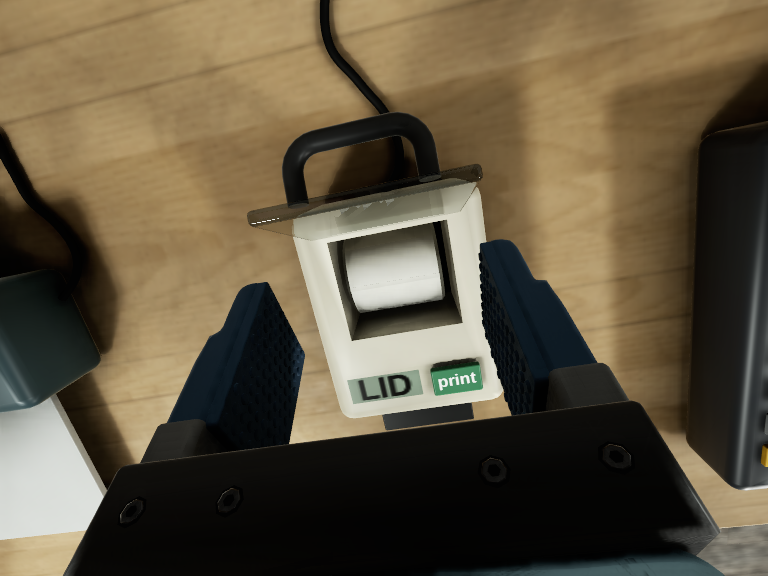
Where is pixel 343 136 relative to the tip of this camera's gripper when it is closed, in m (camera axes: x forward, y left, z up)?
(0.004, 0.014, 0.060)

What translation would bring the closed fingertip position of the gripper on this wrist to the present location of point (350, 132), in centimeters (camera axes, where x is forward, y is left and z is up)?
(0.3, 1.1, 6.2)

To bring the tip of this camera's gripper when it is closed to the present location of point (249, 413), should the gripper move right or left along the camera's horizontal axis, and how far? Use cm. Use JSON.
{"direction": "left", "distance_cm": 3.4}

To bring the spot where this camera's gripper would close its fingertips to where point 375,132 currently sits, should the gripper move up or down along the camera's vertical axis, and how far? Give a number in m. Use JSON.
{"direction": "up", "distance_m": 0.062}

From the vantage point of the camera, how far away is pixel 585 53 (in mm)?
241

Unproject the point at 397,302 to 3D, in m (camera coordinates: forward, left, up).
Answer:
(0.235, -0.008, -0.009)

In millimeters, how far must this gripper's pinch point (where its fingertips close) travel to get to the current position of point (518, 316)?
53

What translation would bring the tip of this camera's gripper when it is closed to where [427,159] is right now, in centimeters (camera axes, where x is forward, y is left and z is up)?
(0.1, -1.6, 5.1)

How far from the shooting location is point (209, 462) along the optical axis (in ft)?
0.22

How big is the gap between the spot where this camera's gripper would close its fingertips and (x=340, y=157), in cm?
17.2

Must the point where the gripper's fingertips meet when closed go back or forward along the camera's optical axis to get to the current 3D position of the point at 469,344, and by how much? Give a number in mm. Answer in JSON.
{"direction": "forward", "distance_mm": 95}

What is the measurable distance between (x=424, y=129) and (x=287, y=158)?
0.05 m

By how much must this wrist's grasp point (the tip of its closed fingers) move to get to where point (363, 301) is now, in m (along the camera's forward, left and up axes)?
(0.101, 0.012, -0.002)

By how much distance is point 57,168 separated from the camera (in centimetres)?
28.3

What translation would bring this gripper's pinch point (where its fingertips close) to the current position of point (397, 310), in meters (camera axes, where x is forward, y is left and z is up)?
(0.132, -0.010, -0.010)

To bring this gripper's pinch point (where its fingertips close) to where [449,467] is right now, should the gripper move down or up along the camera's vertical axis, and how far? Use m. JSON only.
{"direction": "down", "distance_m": 0.022}

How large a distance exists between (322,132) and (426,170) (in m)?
0.04

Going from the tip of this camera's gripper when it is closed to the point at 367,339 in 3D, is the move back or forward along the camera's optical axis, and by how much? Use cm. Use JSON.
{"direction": "forward", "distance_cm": 9.8}

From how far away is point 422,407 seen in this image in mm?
243
